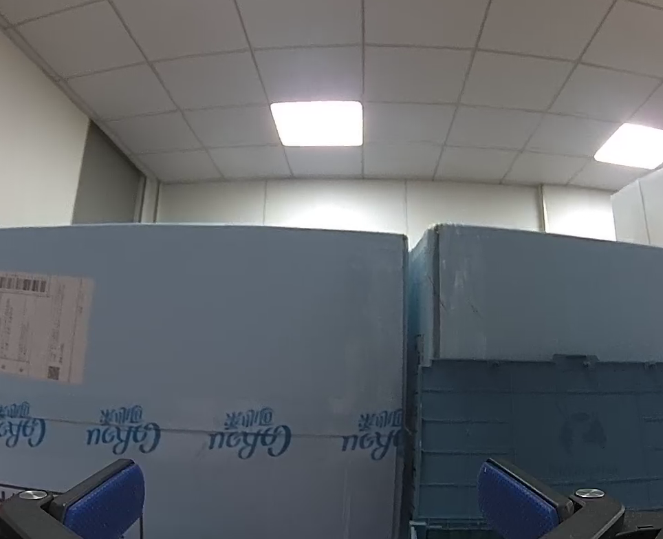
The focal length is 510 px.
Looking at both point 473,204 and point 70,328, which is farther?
point 473,204

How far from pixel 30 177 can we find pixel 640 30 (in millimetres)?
3400

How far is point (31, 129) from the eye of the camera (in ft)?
8.376

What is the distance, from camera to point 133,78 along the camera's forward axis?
2.817m

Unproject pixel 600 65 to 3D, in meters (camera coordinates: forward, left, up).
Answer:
(2.463, -1.505, 1.195)

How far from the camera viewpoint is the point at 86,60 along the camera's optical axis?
257.2 cm

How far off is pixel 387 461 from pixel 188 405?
135 millimetres

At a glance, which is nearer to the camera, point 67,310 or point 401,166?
point 67,310

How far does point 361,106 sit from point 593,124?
5.173ft

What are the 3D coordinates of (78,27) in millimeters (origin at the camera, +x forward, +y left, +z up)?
(2277, 1303, 1328)

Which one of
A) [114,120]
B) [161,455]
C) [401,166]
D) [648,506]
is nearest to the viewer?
[648,506]

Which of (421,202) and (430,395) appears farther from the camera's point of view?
(421,202)

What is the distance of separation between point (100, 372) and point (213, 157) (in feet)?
12.635

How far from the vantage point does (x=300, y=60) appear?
2727 mm

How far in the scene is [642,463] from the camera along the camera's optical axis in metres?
0.249

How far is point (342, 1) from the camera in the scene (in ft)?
7.303

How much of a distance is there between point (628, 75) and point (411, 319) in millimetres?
2972

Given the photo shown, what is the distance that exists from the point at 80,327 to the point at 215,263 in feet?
0.339

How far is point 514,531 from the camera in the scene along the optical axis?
0.107m

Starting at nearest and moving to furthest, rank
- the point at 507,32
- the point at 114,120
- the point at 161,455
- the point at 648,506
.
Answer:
the point at 648,506, the point at 161,455, the point at 507,32, the point at 114,120

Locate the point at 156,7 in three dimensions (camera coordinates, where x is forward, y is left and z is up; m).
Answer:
(2.208, 0.837, 1.321)

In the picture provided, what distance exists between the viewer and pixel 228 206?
4.314m

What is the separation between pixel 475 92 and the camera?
2.935 m
